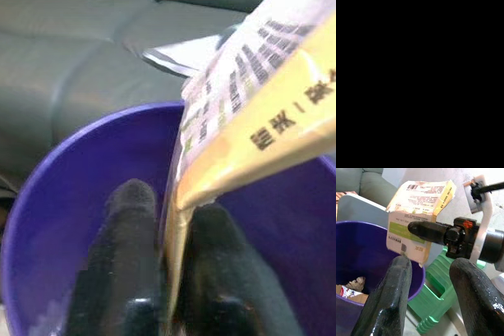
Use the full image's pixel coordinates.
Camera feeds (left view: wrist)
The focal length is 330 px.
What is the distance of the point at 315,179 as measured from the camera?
31.1cm

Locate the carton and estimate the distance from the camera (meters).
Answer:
(288,104), 0.060 meters

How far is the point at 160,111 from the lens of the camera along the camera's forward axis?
0.328 meters

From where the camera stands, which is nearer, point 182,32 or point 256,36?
point 256,36

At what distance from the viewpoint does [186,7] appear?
32.29 inches

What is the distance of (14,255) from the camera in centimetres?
24.3

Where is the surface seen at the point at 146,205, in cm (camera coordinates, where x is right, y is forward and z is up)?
(-0.5, 7.4, -0.8)

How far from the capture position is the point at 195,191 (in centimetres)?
6.2

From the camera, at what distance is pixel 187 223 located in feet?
0.217

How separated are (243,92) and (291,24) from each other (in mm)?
28

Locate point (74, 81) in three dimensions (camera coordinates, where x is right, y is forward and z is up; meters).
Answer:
(-0.169, 0.591, 0.155)

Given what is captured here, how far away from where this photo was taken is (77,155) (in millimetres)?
311

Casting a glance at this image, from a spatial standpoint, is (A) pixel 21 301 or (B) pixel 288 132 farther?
(A) pixel 21 301

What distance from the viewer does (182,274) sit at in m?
0.067

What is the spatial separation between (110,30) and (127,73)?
0.621ft

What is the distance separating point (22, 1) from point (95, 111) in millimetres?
467
